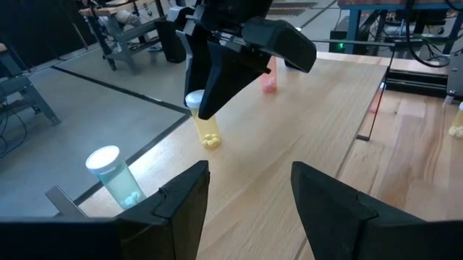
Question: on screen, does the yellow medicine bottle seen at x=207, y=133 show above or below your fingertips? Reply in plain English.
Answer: In the camera image, the yellow medicine bottle seen at x=207, y=133 is above the fingertips.

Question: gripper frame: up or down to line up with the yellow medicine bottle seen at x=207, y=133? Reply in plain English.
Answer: It's down.

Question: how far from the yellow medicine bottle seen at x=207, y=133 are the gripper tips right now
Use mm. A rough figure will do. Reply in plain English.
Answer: 155 mm from the fingertips.

